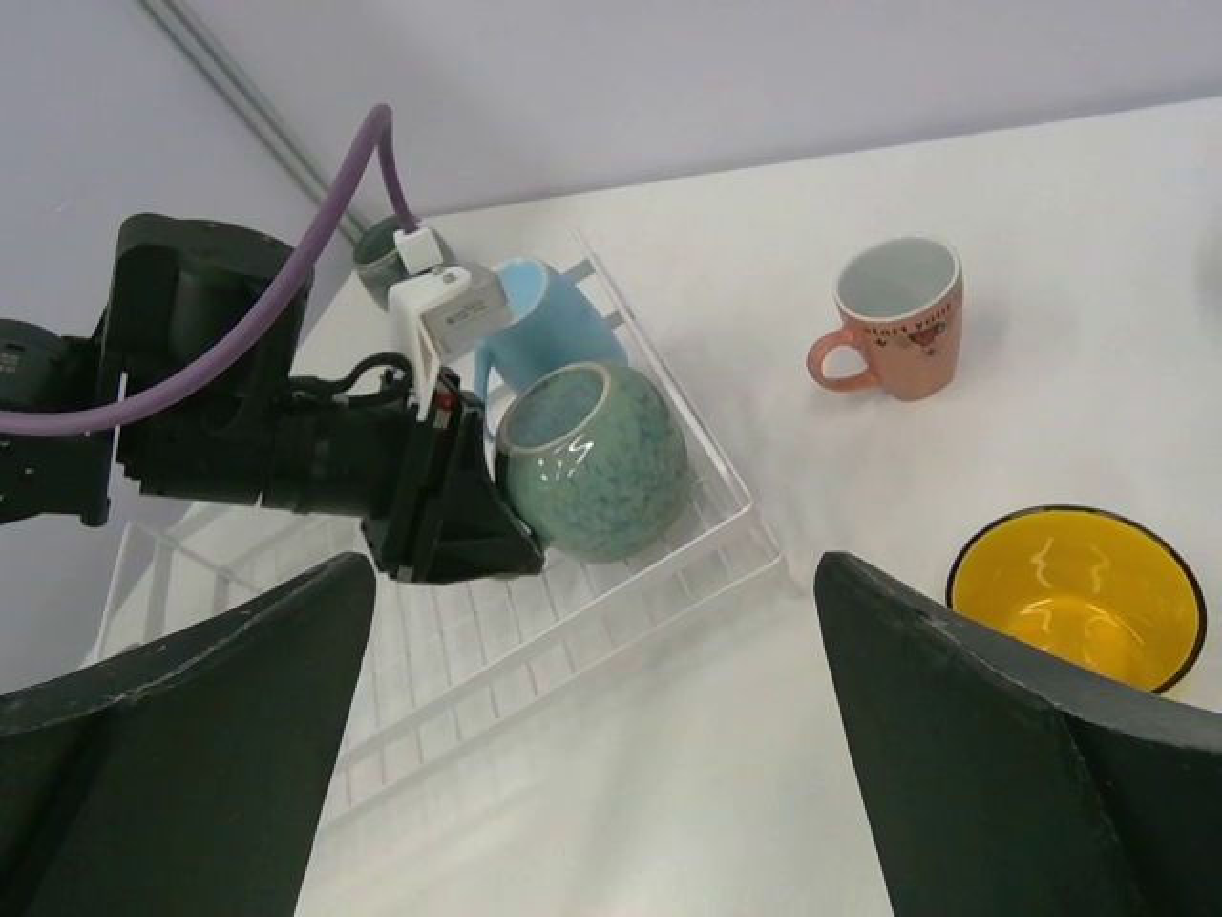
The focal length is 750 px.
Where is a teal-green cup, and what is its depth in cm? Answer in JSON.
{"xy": [592, 453], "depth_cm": 37.3}
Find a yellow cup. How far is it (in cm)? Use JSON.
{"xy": [1075, 581], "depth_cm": 34.8}
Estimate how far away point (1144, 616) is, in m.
0.319
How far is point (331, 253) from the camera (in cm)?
98.1
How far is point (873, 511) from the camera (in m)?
0.446
